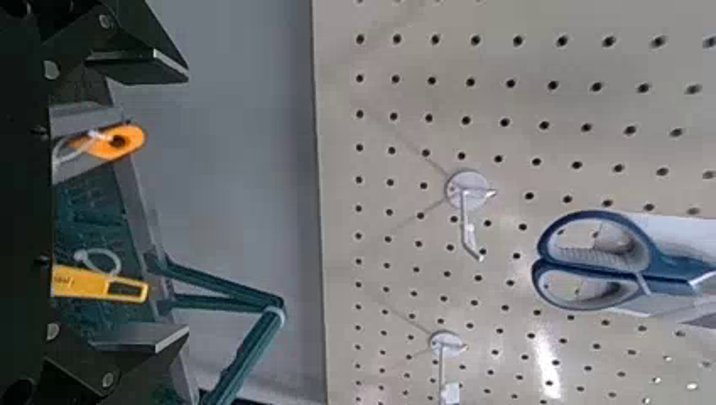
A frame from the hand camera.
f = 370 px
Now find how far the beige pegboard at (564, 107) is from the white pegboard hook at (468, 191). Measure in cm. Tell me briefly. That's roughly 9.4 cm.
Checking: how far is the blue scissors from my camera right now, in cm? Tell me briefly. That's 21.0 cm.
